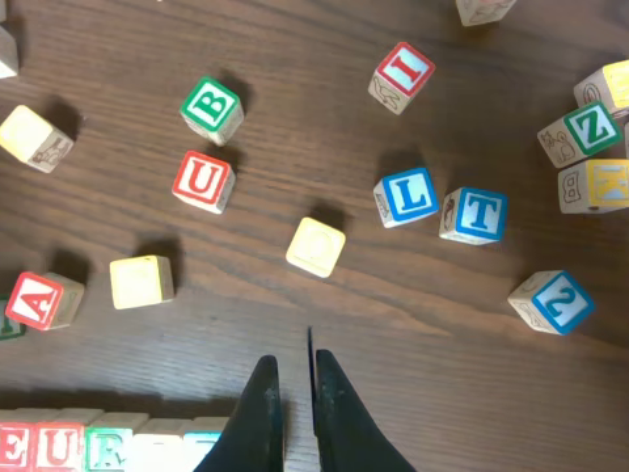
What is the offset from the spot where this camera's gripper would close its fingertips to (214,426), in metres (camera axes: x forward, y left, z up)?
(0.167, 0.056, -0.085)

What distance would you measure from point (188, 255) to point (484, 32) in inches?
10.70

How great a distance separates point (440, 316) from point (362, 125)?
145mm

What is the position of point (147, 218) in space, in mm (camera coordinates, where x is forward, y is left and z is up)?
(292, 118, 13)

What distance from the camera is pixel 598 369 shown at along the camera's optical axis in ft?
0.98

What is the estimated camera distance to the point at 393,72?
0.28 meters

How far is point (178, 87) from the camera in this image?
304 mm

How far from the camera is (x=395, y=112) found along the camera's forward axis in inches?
12.10

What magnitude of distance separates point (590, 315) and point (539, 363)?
4.9 cm

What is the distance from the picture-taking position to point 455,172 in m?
0.31

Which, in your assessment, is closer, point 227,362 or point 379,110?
point 227,362

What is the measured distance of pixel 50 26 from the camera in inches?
11.95

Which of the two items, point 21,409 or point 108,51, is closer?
point 21,409

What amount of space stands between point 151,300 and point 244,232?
77mm

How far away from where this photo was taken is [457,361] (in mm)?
294

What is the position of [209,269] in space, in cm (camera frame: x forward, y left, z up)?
(29.1, 7.3, -2.3)

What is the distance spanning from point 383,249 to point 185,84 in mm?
186

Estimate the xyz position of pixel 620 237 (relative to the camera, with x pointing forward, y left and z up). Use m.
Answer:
(0.310, -0.213, -0.001)

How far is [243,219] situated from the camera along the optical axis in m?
0.30

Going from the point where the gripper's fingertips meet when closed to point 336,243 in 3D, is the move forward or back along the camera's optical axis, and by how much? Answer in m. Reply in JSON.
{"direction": "forward", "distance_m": 0.172}

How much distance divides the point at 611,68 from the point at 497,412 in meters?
0.24

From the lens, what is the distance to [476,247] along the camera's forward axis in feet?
0.99

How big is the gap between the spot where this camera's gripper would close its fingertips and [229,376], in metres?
0.20

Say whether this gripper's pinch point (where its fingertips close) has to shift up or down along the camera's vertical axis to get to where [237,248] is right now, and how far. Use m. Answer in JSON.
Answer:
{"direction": "up", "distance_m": 0.026}
